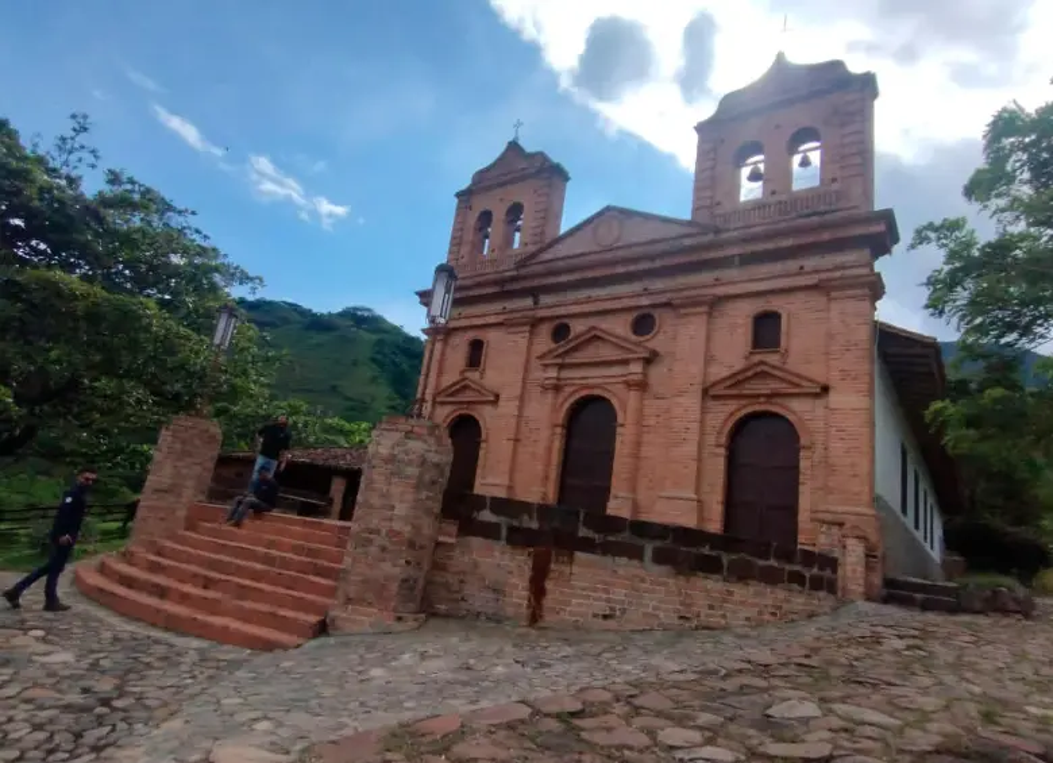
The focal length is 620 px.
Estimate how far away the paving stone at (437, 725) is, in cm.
366.6
